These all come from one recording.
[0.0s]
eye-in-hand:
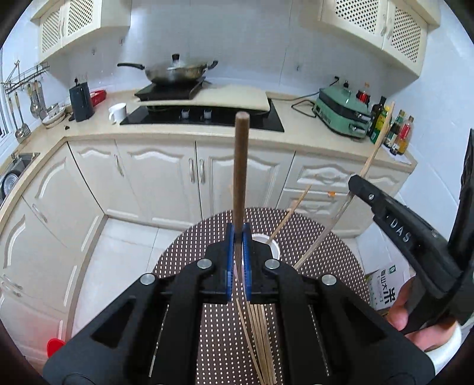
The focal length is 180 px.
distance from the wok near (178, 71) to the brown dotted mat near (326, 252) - 34 inches
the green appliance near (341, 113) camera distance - 28 inches
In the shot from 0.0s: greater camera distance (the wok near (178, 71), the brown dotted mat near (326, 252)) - The wok
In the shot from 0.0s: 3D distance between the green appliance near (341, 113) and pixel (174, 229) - 48 inches
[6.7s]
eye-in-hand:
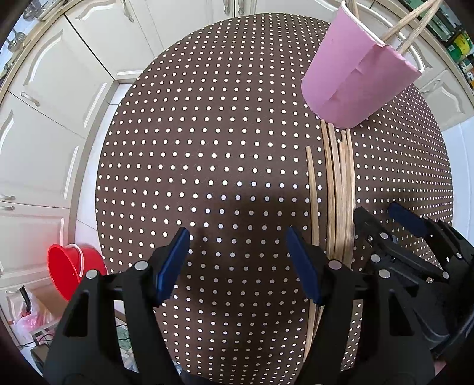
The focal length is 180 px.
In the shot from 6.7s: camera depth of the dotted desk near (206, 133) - 6 inches
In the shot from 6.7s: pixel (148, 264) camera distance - 3 inches
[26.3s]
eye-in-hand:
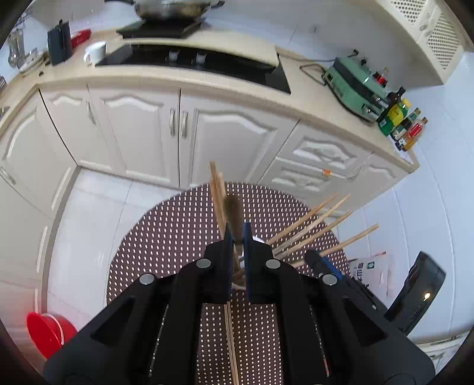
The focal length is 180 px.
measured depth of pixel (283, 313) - 2 inches
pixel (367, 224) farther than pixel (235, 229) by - 33 inches
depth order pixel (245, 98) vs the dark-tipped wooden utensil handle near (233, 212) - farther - Pixel (245, 98)
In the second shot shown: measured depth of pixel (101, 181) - 6 inches
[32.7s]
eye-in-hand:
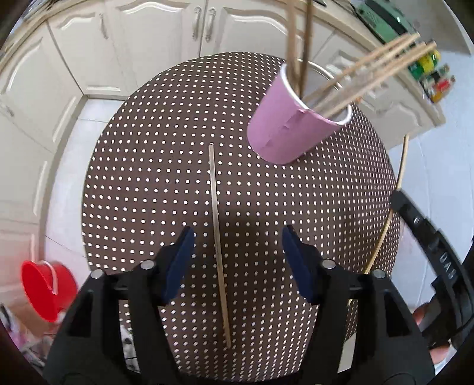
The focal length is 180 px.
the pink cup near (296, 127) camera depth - 6 inches
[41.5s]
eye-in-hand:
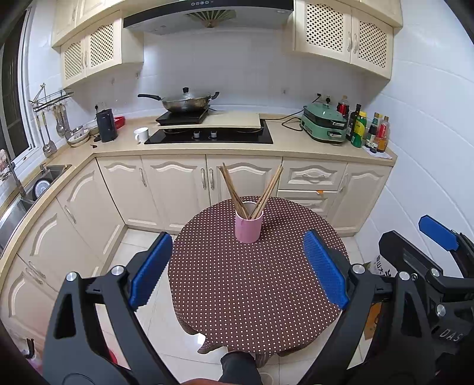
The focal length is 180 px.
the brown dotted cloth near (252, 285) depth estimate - 17 inches
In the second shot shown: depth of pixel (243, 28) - 7 inches
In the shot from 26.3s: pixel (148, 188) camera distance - 41 inches
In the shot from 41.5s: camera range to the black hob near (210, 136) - 39 inches
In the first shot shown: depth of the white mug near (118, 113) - 26 inches
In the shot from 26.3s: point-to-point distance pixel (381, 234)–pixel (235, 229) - 46 inches
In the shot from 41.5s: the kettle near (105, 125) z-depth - 38 inches
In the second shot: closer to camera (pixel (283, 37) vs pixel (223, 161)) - Pixel (223, 161)
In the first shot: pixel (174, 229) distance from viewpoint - 46 inches
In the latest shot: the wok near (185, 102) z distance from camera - 37 inches
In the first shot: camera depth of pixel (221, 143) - 27 inches
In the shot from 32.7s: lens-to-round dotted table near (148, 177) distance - 7 inches
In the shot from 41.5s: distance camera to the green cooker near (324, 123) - 36 inches
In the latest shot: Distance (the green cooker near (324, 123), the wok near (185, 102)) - 31 inches
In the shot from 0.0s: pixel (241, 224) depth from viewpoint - 4 inches
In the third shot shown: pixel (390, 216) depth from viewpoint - 31 inches
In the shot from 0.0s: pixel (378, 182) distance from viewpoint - 31 inches
